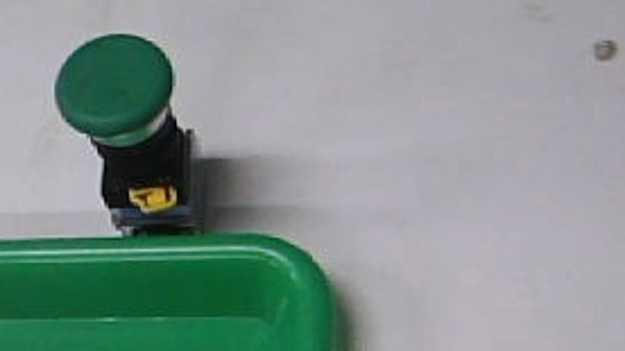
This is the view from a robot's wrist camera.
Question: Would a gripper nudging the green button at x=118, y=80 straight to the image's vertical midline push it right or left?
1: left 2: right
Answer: 2

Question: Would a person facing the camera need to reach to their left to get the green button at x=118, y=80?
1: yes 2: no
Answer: 2

